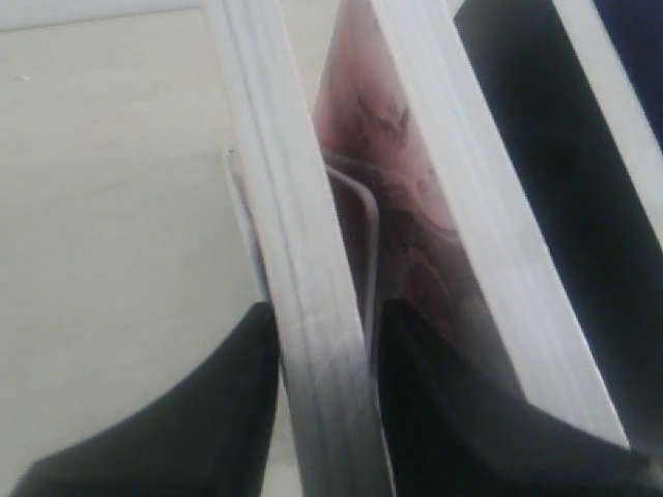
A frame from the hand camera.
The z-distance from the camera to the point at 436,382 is 8.0 centimetres.
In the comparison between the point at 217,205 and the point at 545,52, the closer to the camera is the point at 545,52.
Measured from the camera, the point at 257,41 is 11.2 centimetres away.
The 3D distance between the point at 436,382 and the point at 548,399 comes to 3.0 centimetres.
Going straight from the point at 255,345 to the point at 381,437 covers 2.9 centimetres.
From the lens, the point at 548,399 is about 9.6 centimetres away.
